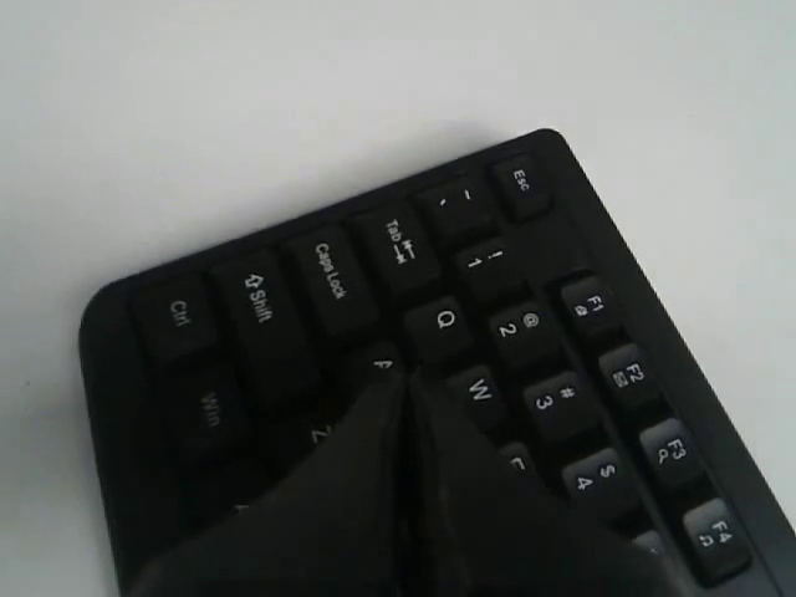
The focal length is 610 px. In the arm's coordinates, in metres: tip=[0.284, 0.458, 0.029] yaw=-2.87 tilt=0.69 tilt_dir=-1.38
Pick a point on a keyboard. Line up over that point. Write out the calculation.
Keyboard: at (485, 268)
Going straight down, the gripper lands at: (389, 453)
Offset right in the image: about 0.023 m
Offset up in the image: about 0.045 m
Image right, in the arm's axes = (cos(yaw), sin(yaw)) = (cos(-2.87), sin(-2.87)) = (-0.963, -0.268)
Image up, in the arm's axes = (-sin(yaw), cos(yaw)) = (0.268, -0.963)
Move = offset right * image right + offset up * image up = 0.023 * (-0.963, -0.268) + 0.045 * (0.268, -0.963) = (-0.010, -0.049) m
Goal = tip + move = (0.284, 0.458) + (-0.010, -0.049) = (0.274, 0.409) m
Distance to move = sqrt((-0.010)^2 + (-0.049)^2) = 0.050 m
Already lined up (within 0.02 m)? 0.050 >= 0.02, so no
